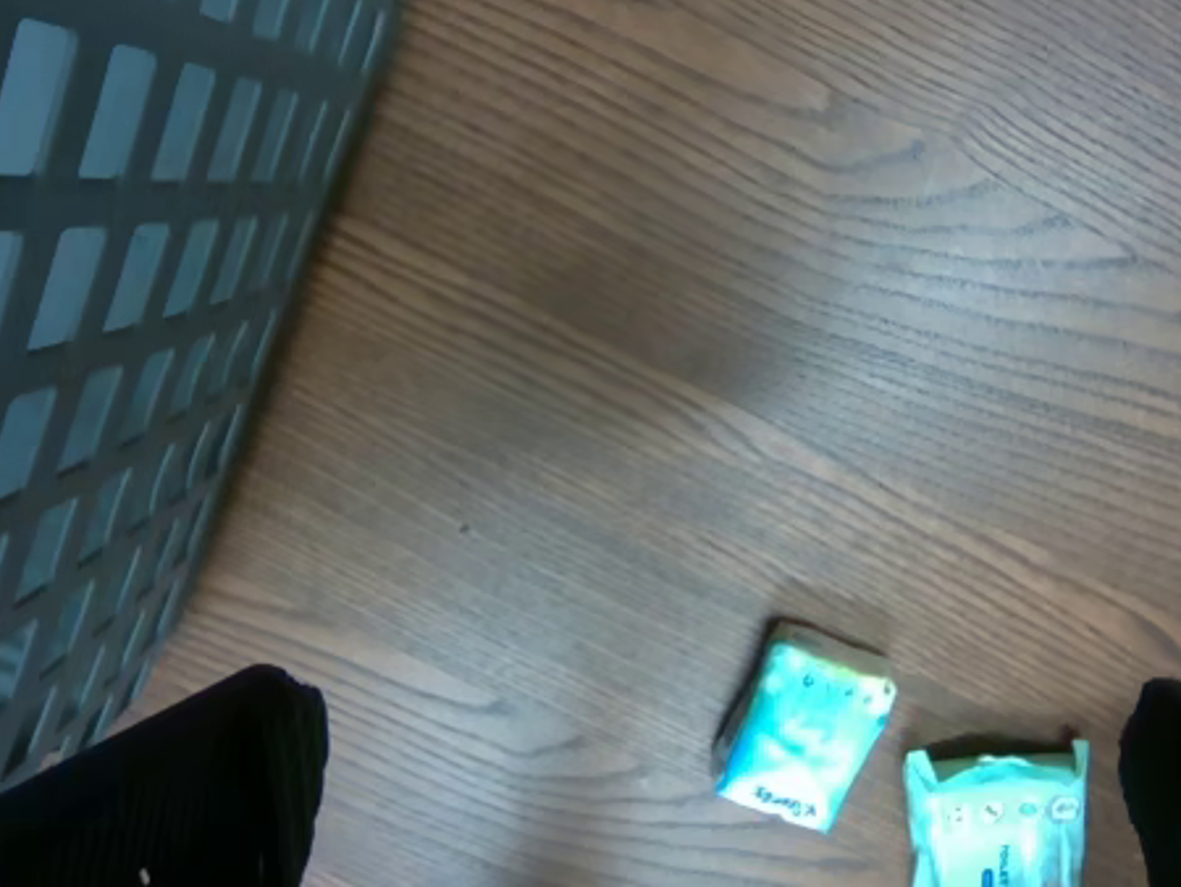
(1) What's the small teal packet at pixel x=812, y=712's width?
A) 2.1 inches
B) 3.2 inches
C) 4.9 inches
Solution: A
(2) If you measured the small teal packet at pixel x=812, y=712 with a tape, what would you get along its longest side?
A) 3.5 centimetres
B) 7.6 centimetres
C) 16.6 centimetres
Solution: B
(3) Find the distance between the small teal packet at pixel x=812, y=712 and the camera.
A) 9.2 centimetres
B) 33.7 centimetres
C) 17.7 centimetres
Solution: B
